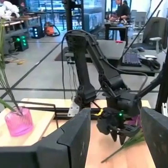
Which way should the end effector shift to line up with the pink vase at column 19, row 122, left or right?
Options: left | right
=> left
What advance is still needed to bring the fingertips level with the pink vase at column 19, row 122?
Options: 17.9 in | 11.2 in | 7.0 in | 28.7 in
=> 11.2 in
